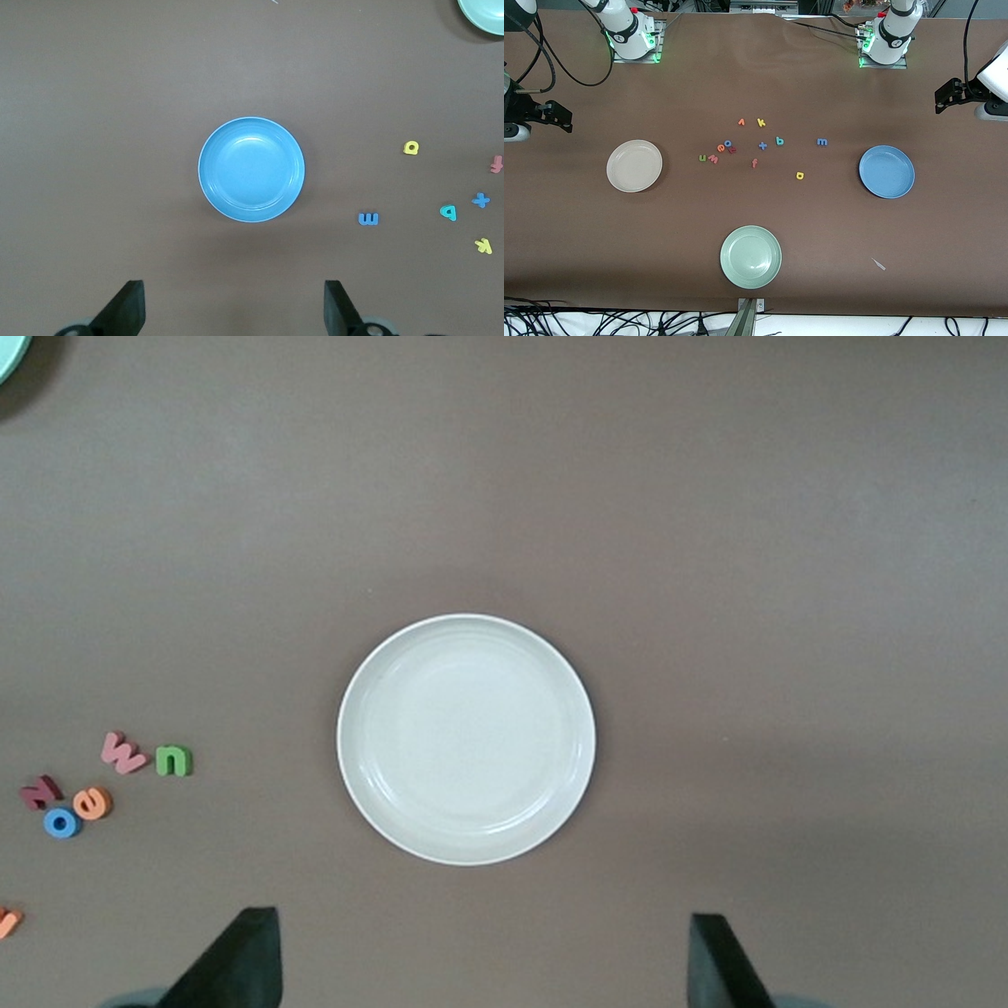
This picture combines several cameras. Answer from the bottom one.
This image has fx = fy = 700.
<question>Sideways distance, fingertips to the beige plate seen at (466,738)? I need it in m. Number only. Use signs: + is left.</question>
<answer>0.041</answer>
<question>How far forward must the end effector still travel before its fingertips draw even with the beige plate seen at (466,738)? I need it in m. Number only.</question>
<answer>0.390</answer>
